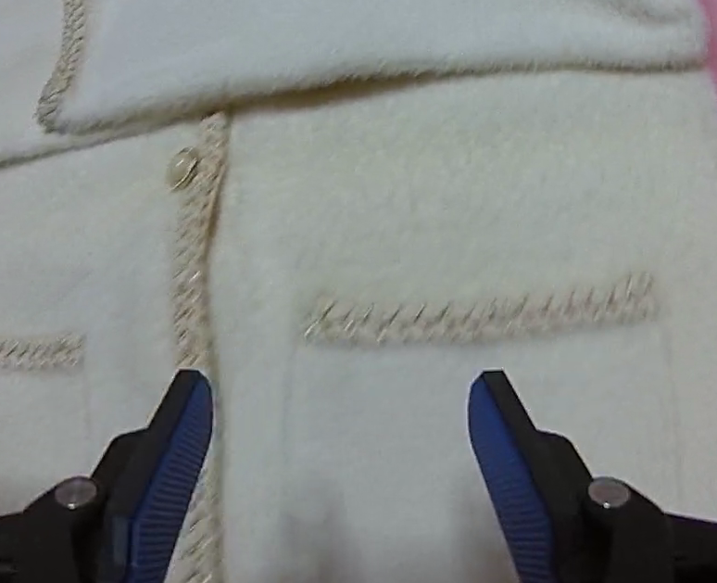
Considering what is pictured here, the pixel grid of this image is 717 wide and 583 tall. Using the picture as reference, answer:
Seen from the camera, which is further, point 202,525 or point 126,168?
point 126,168

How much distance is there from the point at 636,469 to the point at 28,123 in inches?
15.27

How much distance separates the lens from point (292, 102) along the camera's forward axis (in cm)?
27.0

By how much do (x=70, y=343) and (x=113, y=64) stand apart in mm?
175

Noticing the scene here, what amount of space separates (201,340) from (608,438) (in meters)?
0.171

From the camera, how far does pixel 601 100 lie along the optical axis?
236mm

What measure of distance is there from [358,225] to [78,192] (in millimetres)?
165

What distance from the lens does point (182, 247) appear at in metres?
0.256

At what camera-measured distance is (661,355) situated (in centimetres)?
20.0

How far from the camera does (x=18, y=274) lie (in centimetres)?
28.3

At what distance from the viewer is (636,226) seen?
0.710 feet

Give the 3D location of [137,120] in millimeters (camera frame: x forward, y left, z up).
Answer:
(292, 125, 95)

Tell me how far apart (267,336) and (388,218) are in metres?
0.072

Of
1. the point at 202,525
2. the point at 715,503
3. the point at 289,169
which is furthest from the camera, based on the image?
the point at 289,169

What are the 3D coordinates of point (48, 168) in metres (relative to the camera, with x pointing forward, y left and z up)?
(0.299, 0.187, 0.071)

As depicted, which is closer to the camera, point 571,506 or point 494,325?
point 571,506

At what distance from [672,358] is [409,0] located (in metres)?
0.217

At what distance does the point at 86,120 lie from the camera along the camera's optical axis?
302 millimetres

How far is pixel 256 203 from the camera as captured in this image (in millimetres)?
257

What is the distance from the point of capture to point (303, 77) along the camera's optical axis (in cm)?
27.2

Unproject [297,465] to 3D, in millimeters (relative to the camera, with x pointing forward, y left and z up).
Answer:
(219, 24, -70)

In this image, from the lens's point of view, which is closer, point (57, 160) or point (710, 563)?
point (710, 563)

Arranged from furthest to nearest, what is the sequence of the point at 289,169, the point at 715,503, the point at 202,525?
the point at 289,169 > the point at 202,525 > the point at 715,503
